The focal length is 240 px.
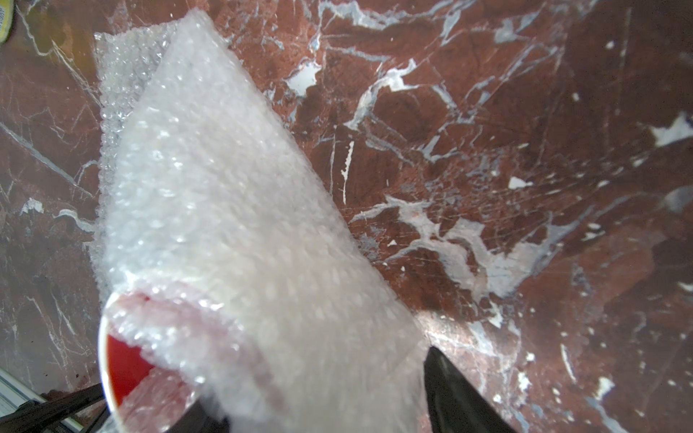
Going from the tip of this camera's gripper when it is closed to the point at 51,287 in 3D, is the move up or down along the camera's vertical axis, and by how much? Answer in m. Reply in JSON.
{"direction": "down", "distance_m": 0.021}

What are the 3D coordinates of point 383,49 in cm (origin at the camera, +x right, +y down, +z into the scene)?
(2.3, -7.8, 12.1)

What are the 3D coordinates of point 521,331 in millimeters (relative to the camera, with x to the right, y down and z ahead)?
(85, 49, 113)

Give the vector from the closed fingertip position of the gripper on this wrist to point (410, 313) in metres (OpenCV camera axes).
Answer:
(0.038, -0.003, 0.035)

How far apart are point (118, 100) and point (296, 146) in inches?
6.58

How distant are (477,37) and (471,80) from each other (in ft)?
0.054

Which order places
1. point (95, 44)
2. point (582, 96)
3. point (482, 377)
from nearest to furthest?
point (582, 96) → point (482, 377) → point (95, 44)

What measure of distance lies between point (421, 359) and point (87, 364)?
1.144ft

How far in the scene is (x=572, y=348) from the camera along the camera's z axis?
107 mm

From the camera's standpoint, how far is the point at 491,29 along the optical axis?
0.343ft

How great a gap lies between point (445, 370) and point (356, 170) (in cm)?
9.2

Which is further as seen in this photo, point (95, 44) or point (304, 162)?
point (95, 44)

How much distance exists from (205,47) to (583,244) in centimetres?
22.7

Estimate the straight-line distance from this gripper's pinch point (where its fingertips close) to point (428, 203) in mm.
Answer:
77

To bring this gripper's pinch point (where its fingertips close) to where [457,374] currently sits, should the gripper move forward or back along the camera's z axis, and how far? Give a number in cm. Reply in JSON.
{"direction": "back", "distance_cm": 1.8}

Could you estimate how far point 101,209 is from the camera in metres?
0.220

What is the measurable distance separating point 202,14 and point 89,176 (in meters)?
0.176

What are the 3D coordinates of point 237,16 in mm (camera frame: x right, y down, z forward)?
(-61, -115, 148)

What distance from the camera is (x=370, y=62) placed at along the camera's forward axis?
124mm

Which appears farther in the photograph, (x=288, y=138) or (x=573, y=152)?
(x=288, y=138)

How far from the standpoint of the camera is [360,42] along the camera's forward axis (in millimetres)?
124

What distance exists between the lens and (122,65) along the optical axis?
0.189m

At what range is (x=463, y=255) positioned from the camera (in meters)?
0.118

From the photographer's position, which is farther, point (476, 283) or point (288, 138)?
point (288, 138)

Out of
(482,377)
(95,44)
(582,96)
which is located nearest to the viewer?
(582,96)

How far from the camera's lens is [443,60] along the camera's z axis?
0.368 ft

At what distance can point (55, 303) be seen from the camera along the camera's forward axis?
270mm
